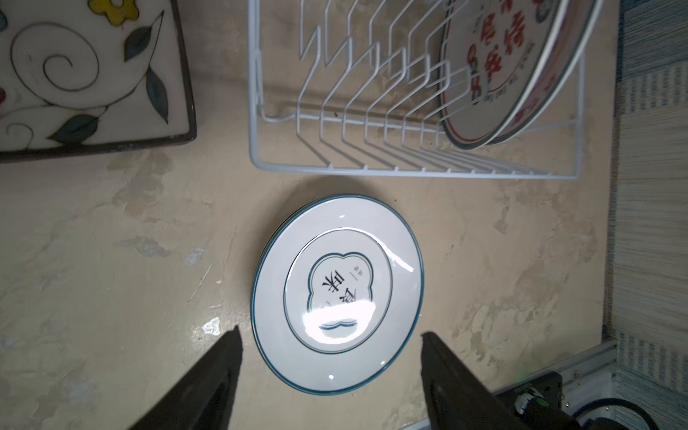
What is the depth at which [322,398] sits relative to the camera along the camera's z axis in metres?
0.30

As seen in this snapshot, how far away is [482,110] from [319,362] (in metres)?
0.30

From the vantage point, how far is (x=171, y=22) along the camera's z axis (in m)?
0.17

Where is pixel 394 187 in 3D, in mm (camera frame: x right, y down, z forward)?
(62, -34, 318)

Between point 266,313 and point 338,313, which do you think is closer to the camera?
point 266,313

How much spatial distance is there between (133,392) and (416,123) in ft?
1.31

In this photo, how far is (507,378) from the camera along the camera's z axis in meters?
0.44

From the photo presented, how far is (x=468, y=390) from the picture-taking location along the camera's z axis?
0.07 m

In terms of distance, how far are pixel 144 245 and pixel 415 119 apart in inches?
12.78

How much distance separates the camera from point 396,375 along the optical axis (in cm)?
34.2

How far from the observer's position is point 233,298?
24.9cm

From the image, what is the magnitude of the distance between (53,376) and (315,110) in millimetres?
319

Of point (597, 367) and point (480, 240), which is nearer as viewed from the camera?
point (480, 240)

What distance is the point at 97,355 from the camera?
0.682 ft

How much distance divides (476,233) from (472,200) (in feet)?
0.16

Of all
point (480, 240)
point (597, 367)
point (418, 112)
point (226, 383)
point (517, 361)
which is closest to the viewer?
point (226, 383)

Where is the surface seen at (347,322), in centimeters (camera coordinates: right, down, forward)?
(0.3, 11.6, 29.7)

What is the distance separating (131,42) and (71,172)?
0.363 feet

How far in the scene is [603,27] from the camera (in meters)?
0.48

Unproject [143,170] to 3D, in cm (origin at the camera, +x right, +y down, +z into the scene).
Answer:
(-17.8, -3.7, 20.9)

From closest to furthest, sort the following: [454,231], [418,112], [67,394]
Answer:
1. [67,394]
2. [418,112]
3. [454,231]

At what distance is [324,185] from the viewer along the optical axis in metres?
0.28

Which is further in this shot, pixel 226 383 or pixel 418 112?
pixel 418 112
